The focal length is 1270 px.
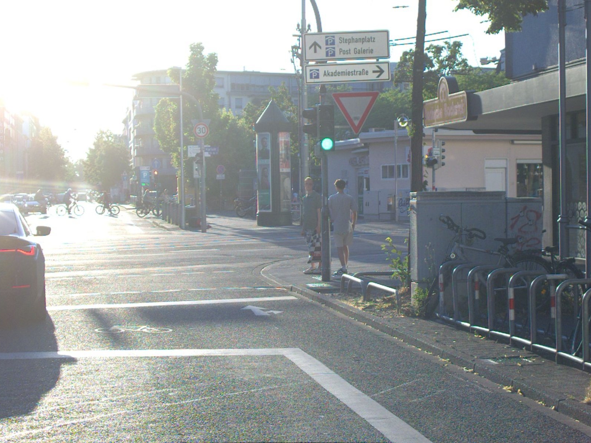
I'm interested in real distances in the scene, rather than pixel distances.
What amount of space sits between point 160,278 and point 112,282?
4.12 ft

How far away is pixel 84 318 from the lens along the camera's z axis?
15.9 m

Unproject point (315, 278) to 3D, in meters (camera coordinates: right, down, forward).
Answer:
(0.37, 1.04, 23.25)

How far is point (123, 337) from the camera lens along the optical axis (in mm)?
13768

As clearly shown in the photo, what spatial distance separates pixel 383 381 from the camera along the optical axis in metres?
10.7

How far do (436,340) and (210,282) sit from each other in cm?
1001

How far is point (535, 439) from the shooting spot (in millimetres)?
8206

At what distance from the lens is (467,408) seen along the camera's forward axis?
9.32 m

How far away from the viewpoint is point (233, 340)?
13591 mm

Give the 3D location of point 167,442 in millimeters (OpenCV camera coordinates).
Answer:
(-800, 1370, 7874)

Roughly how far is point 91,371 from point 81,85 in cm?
3739

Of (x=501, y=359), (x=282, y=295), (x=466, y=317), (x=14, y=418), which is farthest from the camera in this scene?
(x=282, y=295)

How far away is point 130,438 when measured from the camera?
317 inches

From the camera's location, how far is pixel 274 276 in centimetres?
2435

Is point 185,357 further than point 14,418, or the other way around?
point 185,357

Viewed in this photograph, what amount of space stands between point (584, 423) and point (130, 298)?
1118 centimetres

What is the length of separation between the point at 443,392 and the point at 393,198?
157ft

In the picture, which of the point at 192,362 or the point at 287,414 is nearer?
the point at 287,414

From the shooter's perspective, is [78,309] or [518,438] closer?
[518,438]

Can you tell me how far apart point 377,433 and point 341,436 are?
0.93 ft

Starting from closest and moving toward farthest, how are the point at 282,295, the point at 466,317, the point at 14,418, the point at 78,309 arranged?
the point at 14,418, the point at 466,317, the point at 78,309, the point at 282,295

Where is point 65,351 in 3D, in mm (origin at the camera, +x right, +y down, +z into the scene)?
(-2297, 1286, 12602)

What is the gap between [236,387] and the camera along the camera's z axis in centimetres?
1029
